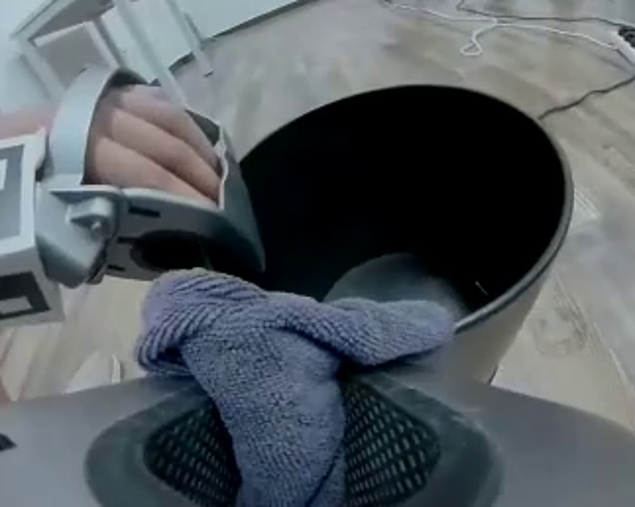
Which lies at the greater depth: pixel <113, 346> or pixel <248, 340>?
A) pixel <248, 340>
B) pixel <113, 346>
B
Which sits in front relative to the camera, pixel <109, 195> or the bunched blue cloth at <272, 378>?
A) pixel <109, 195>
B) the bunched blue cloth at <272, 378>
B
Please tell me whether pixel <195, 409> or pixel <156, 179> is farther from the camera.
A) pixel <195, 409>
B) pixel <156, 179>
B
